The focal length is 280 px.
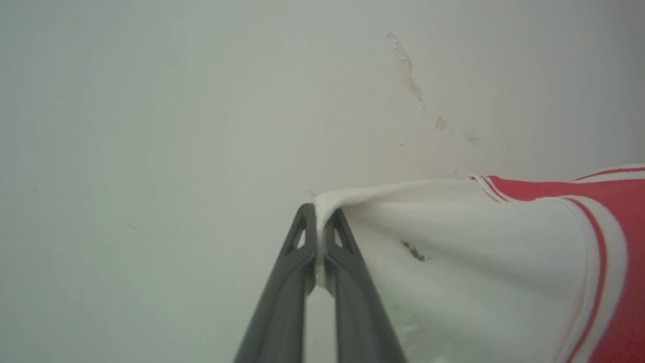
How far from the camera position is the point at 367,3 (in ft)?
1.18

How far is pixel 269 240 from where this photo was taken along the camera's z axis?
35.1 cm

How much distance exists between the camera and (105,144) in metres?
0.32

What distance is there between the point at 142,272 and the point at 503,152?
1.559ft

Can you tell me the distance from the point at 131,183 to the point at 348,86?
28.8cm

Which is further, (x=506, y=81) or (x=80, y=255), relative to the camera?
(x=506, y=81)

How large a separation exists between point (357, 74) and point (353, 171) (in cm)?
12.7

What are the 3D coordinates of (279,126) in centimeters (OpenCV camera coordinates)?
(-5.5, -7.0, 35.9)

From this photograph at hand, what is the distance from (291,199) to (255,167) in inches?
2.36

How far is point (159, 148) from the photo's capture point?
33.2 centimetres

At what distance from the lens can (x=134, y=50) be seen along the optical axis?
12.74 inches

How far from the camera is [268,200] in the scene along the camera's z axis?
35.4cm

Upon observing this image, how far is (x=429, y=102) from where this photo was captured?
1.287 feet

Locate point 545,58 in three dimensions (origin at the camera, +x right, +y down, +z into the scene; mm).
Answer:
(315, -174, 377)

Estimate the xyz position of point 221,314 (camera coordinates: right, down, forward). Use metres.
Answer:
(-0.121, 0.158, 0.342)

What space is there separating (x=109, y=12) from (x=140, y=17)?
0.03 metres

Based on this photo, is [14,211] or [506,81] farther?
[506,81]

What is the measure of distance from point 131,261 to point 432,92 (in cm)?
43.4

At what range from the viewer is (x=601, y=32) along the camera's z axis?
1.264ft

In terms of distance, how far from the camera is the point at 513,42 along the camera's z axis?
1.224ft

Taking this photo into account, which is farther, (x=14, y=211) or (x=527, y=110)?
(x=527, y=110)
